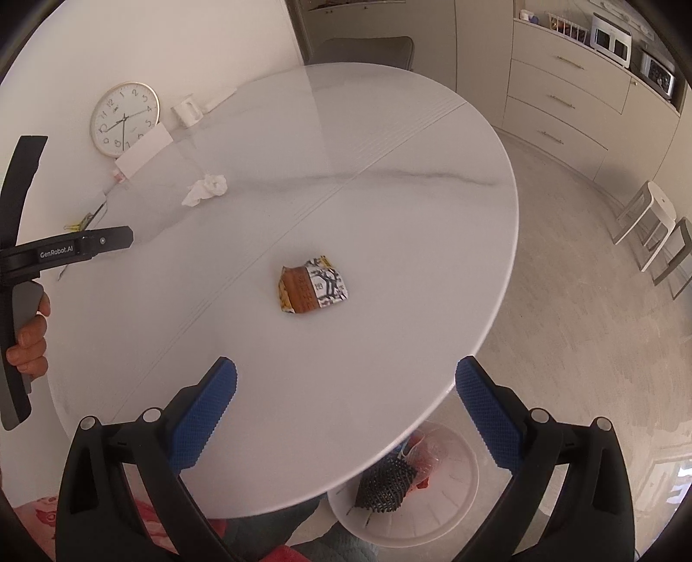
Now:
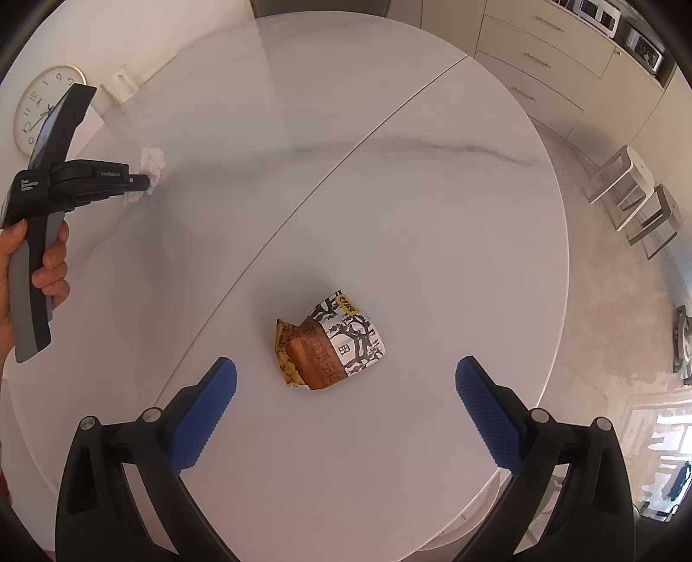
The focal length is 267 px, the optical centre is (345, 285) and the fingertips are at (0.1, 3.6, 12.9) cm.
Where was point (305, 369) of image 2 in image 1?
[293, 295]
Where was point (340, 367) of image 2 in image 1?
[315, 298]
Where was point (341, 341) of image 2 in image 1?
[317, 281]
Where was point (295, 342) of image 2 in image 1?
[288, 275]
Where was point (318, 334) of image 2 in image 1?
[304, 274]
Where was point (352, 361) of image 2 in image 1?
[323, 296]
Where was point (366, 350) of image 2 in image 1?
[333, 290]
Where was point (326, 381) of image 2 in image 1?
[305, 307]
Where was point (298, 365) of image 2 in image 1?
[289, 292]
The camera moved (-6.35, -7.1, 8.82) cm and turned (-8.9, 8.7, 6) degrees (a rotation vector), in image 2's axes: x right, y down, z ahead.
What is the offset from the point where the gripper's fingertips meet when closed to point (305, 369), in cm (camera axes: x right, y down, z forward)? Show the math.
In image 1: (293, 295)
Lens distortion: small
Without the rotation = (293, 295) rotated by (8.9, -8.7, -6) degrees = (248, 261)
Disparity in y = 261 - 369 = -108 px
Pixels from centre = 261 - 285 = -24 px
Depth = (focal length * move down - pixels from centre * move ahead) / disparity = (267 * (-7.1) - (-24) * 8.82) / (-108) = (-1895.7 - (-211.68)) / (-108) = -1684.02 / (-108) = 15.6 cm
Right of the camera ≈ -2.4 cm
Down from the camera ≈ 5.1 cm
From the fingertips = (right, down, depth) - fingertips = (-2.4, 5.1, 15.6) - (0.1, 3.6, 12.9) = (-2.5, 1.5, 2.7) cm
Is that point where the fingertips would close? no
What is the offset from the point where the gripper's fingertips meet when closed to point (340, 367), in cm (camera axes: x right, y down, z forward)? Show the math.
In image 1: (315, 298)
Lens distortion: small
Without the rotation = (315, 298) rotated by (8.9, -8.7, -6) degrees = (272, 262)
Disparity in y = 262 - 367 = -105 px
Pixels from centre = 262 - 285 = -23 px
Depth = (focal length * move down - pixels from centre * move ahead) / disparity = (267 * (-7.1) - (-23) * 8.82) / (-105) = (-1895.7 - (-202.86)) / (-105) = -1692.84 / (-105) = 16.1 cm
Right of the camera ≈ -0.3 cm
Down from the camera ≈ 5.2 cm
From the fingertips = (right, down, depth) - fingertips = (-0.3, 5.2, 16.1) - (0.1, 3.6, 12.9) = (-0.4, 1.6, 3.2) cm
Is that point where the fingertips would close? no
